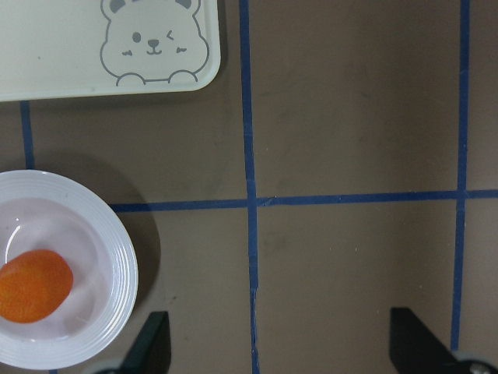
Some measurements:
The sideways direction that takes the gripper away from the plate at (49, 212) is right.
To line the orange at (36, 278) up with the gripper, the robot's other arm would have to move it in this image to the right.
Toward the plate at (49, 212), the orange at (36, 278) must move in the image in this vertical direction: up.
